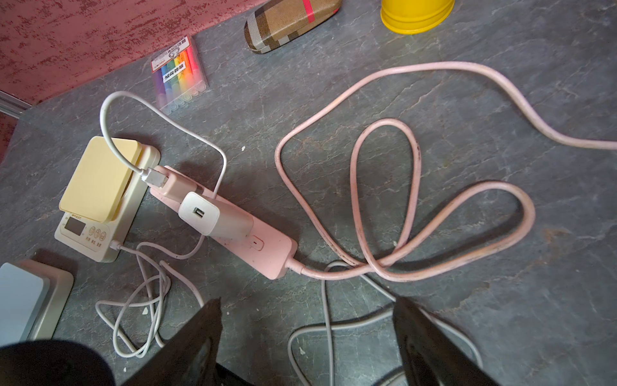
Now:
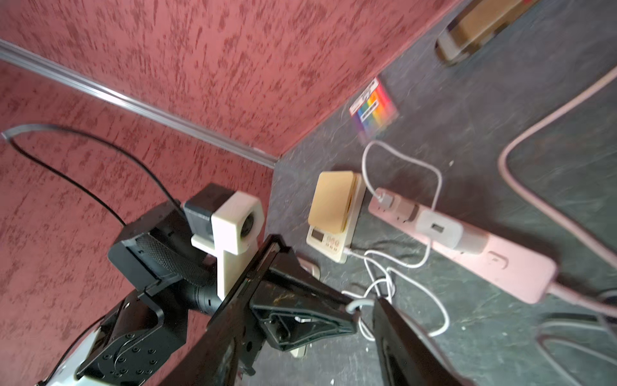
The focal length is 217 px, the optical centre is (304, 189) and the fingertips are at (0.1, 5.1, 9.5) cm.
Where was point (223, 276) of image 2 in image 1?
out of view
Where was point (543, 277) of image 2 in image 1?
[284, 254]
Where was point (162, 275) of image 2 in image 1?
out of view
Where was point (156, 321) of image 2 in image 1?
out of view
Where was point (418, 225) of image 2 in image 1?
[181, 210]
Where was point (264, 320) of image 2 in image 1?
out of view
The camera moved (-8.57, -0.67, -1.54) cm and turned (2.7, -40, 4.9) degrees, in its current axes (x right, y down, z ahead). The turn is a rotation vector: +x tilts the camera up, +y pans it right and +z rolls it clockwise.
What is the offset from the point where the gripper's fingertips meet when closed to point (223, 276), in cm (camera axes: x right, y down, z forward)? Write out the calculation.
Same point in image 1: out of view, so can't triangulate
Depth by eye ≈ 17.0 cm
Right of the camera ≈ -6.4 cm
Down from the camera ≈ 6.4 cm
Offset = (right, down, depth) − fingertips = (-6.4, 6.4, 17.0) − (0.1, 5.1, 9.5) = (-6.5, 1.3, 7.5) cm
Would closing now pinch that exact spot? no
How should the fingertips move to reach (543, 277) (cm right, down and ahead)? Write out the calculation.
Same point in image 1: (284, 254)
Lens distortion: small
Corrected for the turn = (284, 254) rotated by (-2.7, 40, -4.9) degrees = (464, 276)
Parallax in x = 464 − 543 = -79 px
Pixels from centre = 464 − 304 = 160 px
Depth = (focal length × move right − pixels from centre × move ahead) ÷ parallax = (217 × (-8.57) − 160 × (-1.54)) ÷ (-79) = (-1859.69 − (-246.4)) ÷ (-79) = -1613.29 ÷ (-79) = 20.4 cm
Right of the camera ≈ 22.6 cm
Down from the camera ≈ 7.8 cm
Offset = (right, down, depth) − fingertips = (22.6, 7.8, 20.4) − (0.1, 5.1, 9.5) = (22.5, 2.7, 10.9) cm
Would closing now pinch that exact spot? no
